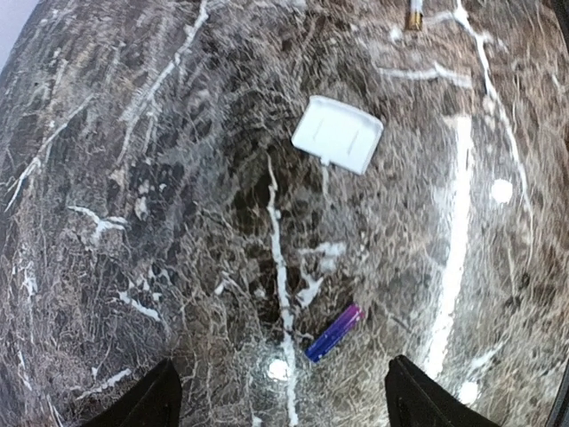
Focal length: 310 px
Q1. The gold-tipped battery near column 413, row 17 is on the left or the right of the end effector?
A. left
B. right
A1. B. right

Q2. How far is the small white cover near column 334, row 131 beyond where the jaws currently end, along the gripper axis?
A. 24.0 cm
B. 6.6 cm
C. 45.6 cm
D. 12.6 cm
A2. D. 12.6 cm

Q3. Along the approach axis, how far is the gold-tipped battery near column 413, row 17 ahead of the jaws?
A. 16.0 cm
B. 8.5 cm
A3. A. 16.0 cm

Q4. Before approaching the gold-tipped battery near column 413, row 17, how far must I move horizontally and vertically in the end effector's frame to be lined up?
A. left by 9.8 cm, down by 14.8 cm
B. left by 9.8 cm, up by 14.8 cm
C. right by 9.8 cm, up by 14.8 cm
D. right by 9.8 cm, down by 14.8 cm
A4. C. right by 9.8 cm, up by 14.8 cm

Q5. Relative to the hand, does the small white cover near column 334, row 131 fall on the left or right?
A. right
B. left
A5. A. right

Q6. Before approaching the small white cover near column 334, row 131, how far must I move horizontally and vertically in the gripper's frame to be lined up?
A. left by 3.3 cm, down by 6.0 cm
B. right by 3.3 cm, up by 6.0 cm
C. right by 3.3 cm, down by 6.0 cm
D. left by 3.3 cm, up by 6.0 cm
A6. B. right by 3.3 cm, up by 6.0 cm

